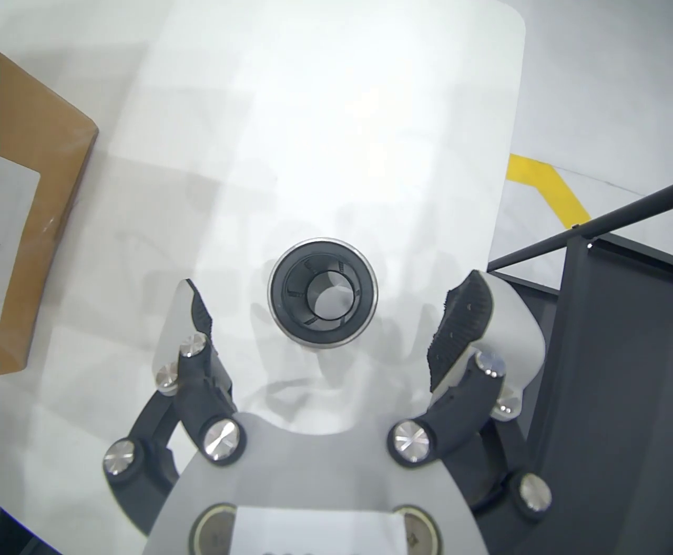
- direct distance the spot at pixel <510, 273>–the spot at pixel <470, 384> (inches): 34.7
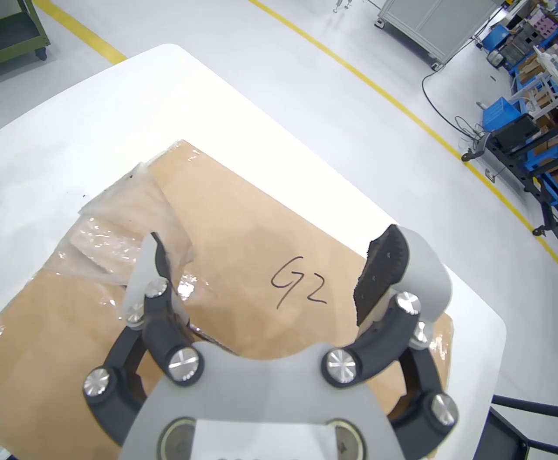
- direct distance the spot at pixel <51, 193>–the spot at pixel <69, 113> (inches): 5.8
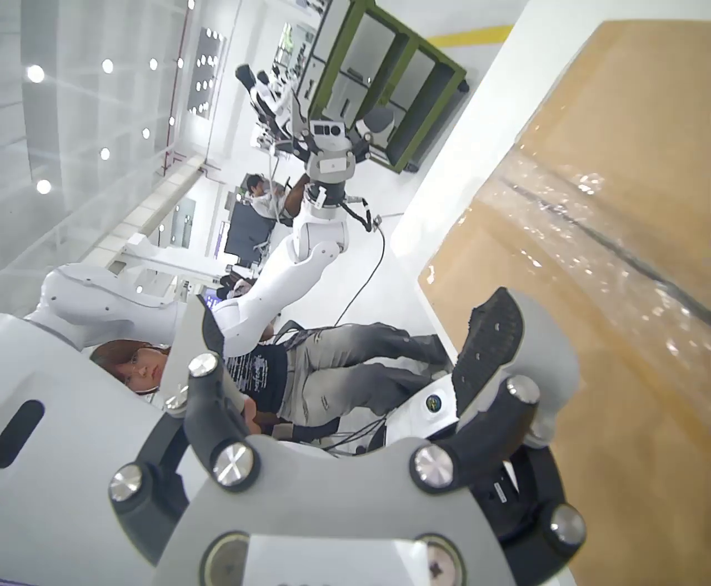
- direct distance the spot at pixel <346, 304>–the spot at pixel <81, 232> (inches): 200.3
